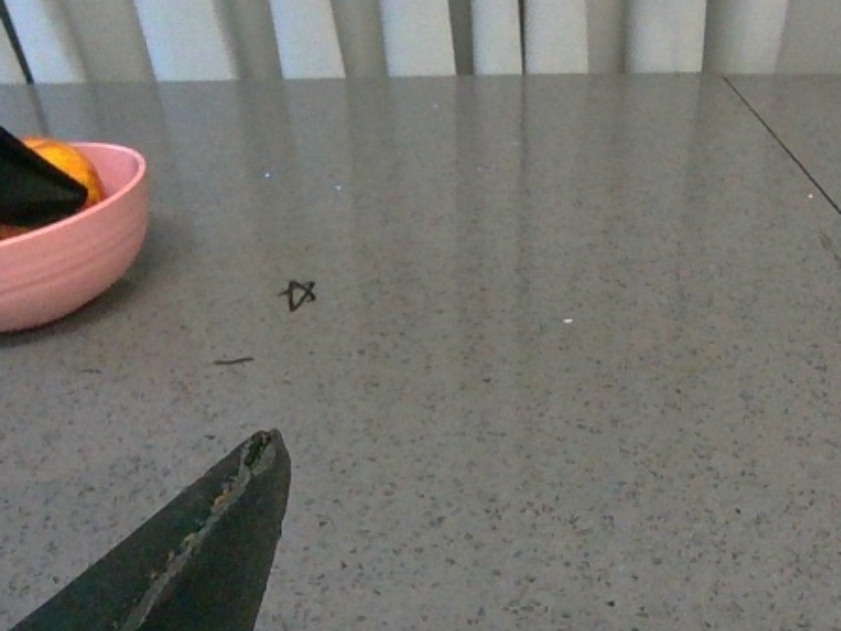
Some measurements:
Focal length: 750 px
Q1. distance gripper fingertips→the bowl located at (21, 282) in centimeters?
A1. 28.6 centimetres.

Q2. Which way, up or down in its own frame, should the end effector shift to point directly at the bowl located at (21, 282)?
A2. Down.

